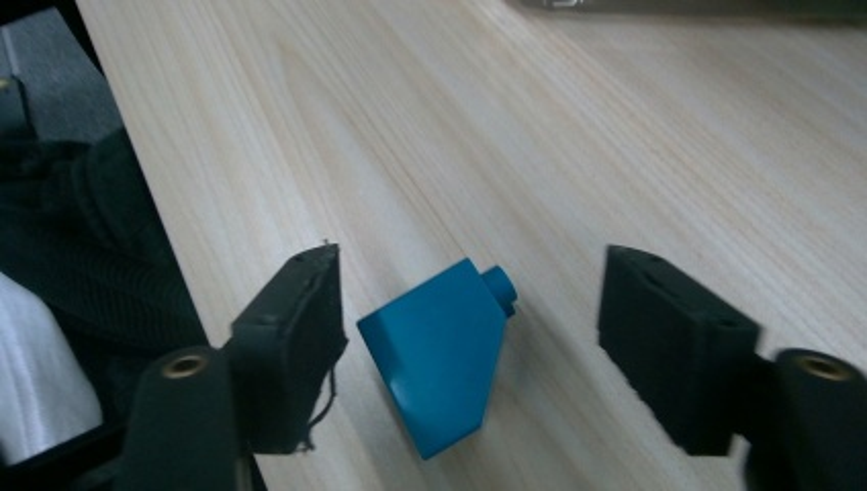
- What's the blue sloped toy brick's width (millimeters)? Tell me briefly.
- 27 mm, roughly.
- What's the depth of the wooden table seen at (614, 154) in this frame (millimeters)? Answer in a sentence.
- The depth is 138 mm.
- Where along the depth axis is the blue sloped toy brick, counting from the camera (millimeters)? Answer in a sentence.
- It's roughly 92 mm from the lens.
